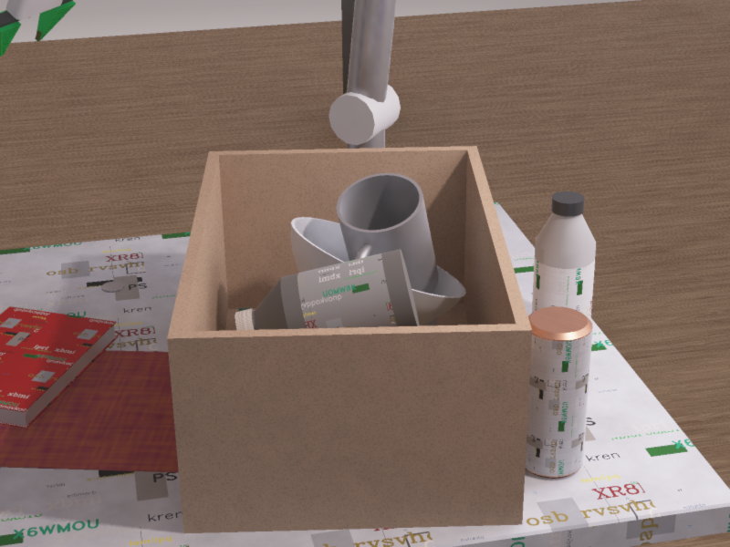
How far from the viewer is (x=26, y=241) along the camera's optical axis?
3.637 meters

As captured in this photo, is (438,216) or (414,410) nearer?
(414,410)

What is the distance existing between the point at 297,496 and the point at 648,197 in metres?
3.029

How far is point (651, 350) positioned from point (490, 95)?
1903mm

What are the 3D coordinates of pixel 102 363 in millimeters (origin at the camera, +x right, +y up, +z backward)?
(-248, -85, -1250)

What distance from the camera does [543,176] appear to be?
403.0cm

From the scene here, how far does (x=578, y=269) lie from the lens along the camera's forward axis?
4.014 feet

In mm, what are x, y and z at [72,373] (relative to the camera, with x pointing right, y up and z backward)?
(-270, -92, -1219)

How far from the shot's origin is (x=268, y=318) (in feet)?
3.387

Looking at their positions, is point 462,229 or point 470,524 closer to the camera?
point 470,524

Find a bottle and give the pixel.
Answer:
[338,297]

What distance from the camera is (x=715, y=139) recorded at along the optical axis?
4304mm

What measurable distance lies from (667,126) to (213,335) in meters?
3.703

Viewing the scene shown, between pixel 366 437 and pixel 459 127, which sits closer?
pixel 366 437

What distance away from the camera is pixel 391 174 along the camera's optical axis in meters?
1.176

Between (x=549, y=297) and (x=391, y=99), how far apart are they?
1.031 feet

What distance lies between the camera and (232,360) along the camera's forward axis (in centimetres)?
94.7

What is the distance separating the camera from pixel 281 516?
100.7 cm

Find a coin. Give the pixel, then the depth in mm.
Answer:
[112, 286], 1395 mm
